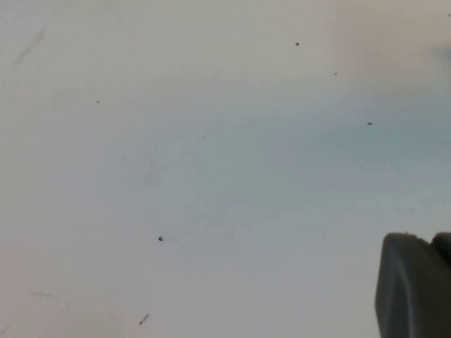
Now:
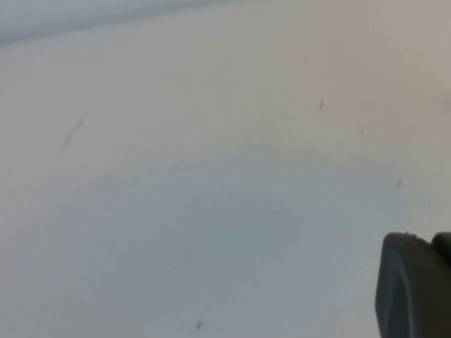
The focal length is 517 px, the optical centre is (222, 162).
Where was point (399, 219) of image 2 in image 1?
[360, 166]
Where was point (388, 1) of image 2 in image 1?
out of view
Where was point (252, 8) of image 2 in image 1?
out of view
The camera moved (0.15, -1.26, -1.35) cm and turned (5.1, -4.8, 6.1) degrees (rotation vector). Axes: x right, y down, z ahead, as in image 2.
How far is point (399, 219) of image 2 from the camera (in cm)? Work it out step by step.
In image 1: (360, 166)
Lens distortion: small
Corrected for the turn = (360, 166) rotated by (-5.1, 4.8, -6.1) degrees = (410, 195)
Disparity in y = 195 − 219 = -24 px
Pixels from centre = 195 − 162 = 33 px
Depth = (focal length × move down − pixels from centre × move ahead) / disparity = (517 × (-1.26) − 33 × (-1.35)) / (-24) = (-651.42 − (-44.55)) / (-24) = -606.87 / (-24) = 25.3 cm
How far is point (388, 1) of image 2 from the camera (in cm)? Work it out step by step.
In image 1: out of view, so can't triangulate
Depth ≈ 43.7 cm
